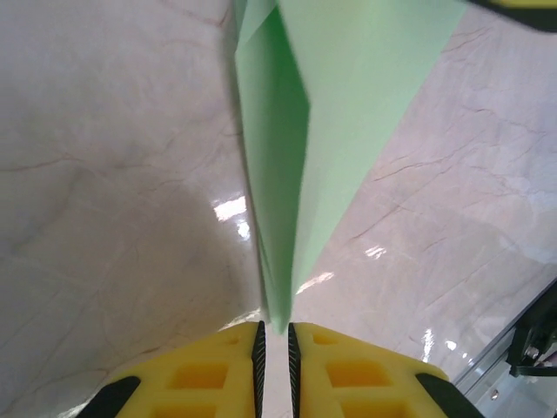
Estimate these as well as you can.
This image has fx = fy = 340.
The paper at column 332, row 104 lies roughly 2.6in from the fingertips.
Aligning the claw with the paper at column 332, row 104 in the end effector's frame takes 0.6in to the right and 2.2in up.
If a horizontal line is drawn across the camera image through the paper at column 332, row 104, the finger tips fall below it.
